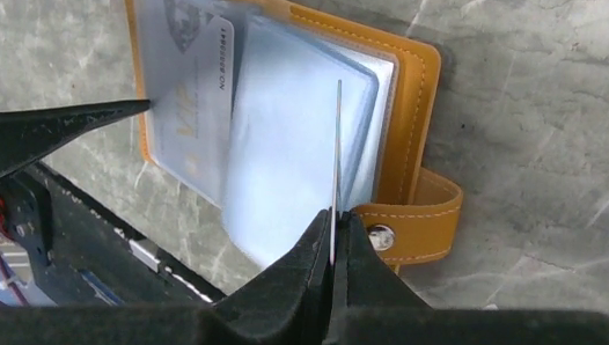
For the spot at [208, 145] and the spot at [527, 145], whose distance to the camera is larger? spot at [208, 145]
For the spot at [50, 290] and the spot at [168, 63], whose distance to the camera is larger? spot at [50, 290]
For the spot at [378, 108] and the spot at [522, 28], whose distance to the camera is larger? spot at [378, 108]
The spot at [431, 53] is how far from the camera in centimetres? 14.3
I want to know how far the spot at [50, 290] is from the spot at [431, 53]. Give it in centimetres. 41.3
